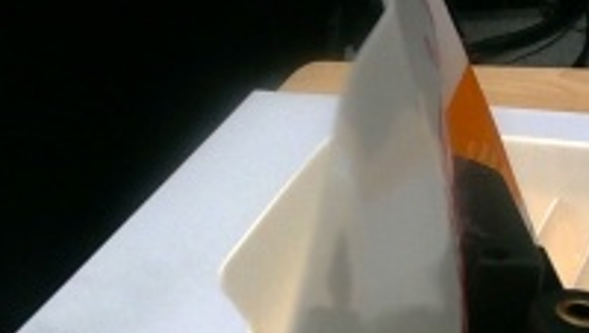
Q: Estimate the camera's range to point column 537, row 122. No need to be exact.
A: About 46 cm.
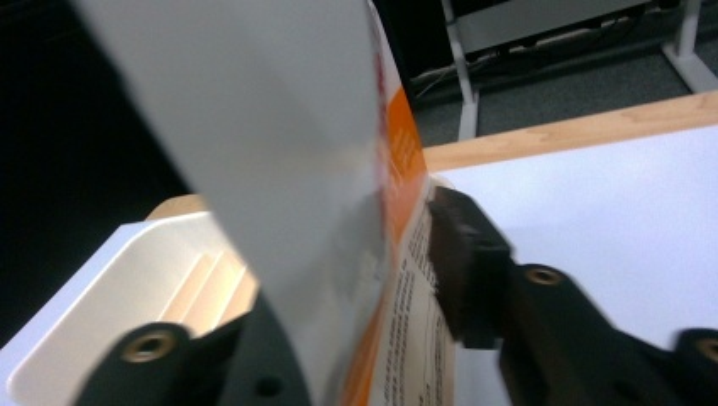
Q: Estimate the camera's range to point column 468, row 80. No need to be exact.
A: About 154 cm.
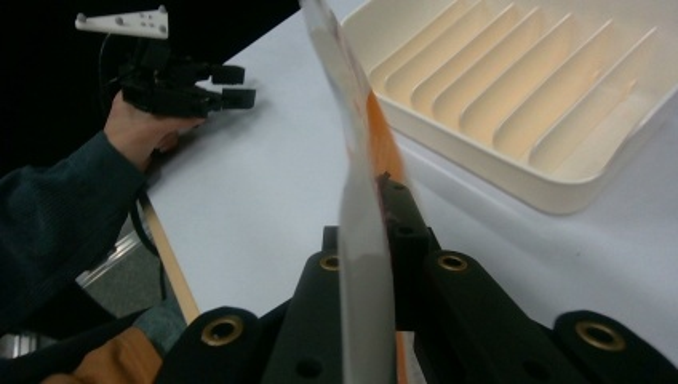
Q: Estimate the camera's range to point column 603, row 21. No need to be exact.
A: About 25 cm.
